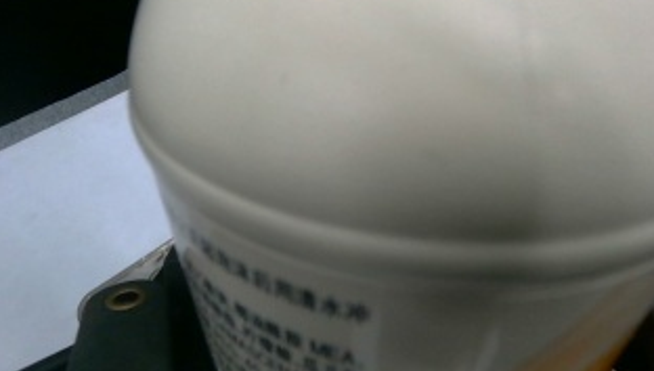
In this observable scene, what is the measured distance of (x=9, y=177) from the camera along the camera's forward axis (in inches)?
14.53

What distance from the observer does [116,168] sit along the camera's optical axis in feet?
1.247

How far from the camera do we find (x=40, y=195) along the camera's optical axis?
1.173ft

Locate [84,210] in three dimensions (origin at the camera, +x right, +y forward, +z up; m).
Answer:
(-0.185, 0.350, -0.019)

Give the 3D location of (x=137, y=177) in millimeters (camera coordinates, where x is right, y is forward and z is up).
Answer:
(-155, 375, 7)

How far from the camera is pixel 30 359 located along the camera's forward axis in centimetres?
27.4

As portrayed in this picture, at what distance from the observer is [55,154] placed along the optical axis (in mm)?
389

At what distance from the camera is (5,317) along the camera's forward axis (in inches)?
11.43

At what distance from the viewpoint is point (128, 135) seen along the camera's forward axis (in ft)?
1.336

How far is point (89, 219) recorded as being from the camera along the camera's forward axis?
13.59 inches

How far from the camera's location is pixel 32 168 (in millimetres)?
376
